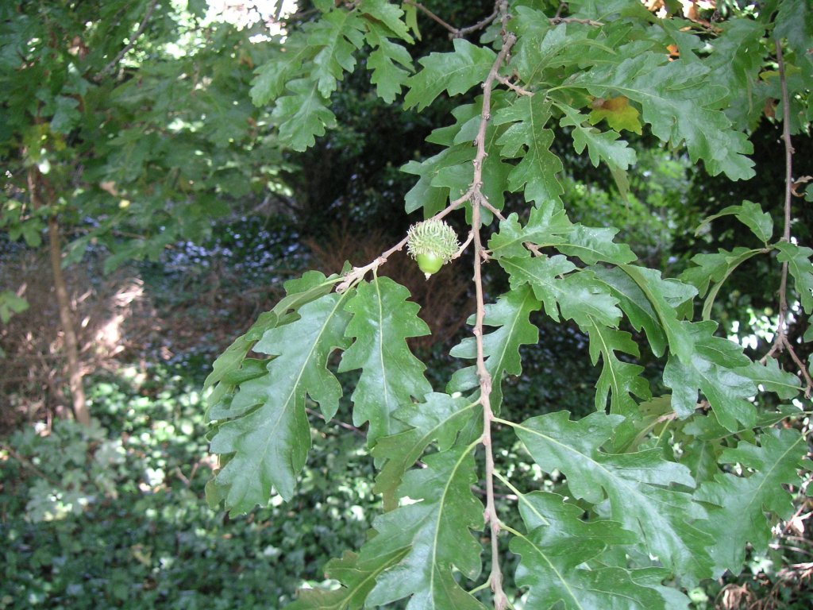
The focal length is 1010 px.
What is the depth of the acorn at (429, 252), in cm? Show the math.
Edge pixels: (417, 222), (446, 263)
Real size ≈ 2.7 cm
Size in the image = √((446 − 417)² + (263 − 222)²) = 50 px
Depth = focal length × real size / size in the image = 1010 × 2.7 / 50 = 54.5 cm
